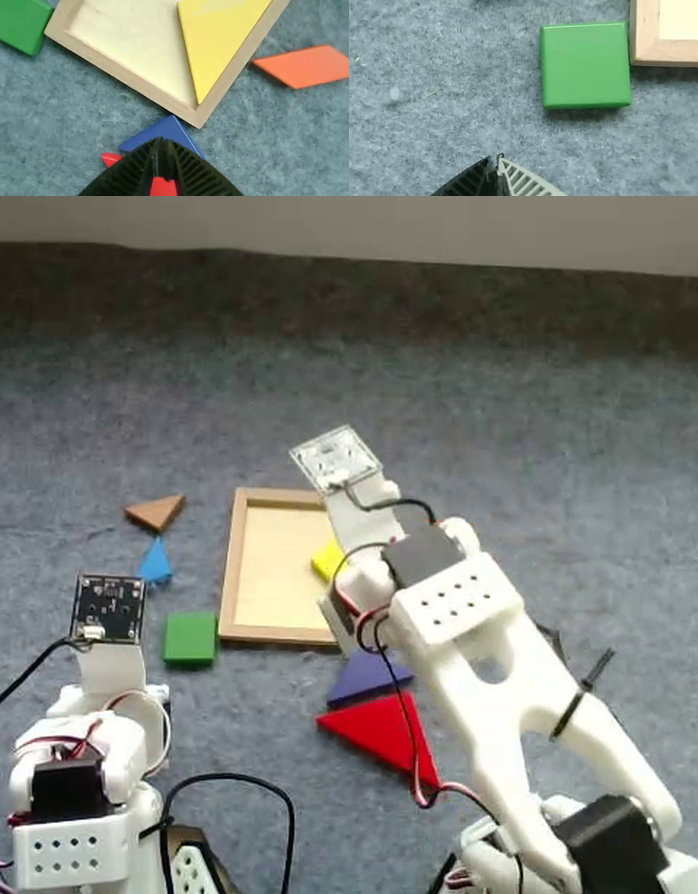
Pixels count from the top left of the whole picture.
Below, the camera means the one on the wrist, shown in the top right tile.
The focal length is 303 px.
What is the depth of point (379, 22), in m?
0.14
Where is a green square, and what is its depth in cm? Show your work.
Position in the image: (585, 65)
Edge pixels: (541, 68), (629, 63)
Apparent size = sqrt((629 - 541)^2 + (68 - 63)^2) = 88 px
Real size: about 3.5 cm
Distance from the camera = focal length * real size / apparent size = 303 * 3.5 / 88 = 12.1 cm
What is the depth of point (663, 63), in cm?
12.4
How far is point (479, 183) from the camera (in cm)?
11.5
